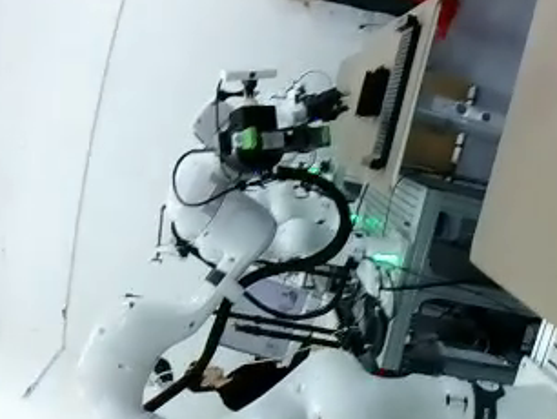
From the surface at (33, 102), how far is the surface at (126, 20)? In meters, please. Round it. Leave out the unit.
1.0
What distance is the surface at (415, 379) from the camera at? In meters, please. Round it. Leave out the unit.
0.9
the depth at the surface at (82, 204)? In meters, please. Round it. Leave out the unit.
5.3
